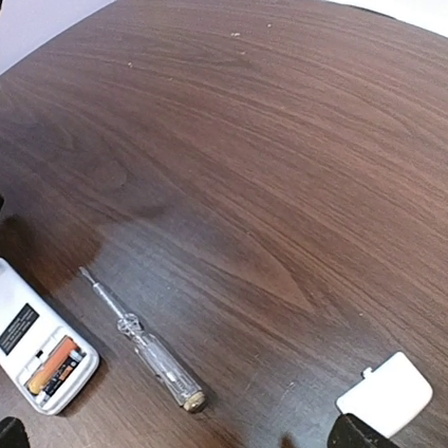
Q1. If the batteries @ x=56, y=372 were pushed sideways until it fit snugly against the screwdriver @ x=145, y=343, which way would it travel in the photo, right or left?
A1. Right.

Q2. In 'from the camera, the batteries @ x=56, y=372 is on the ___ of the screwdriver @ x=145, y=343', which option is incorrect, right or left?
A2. Right.

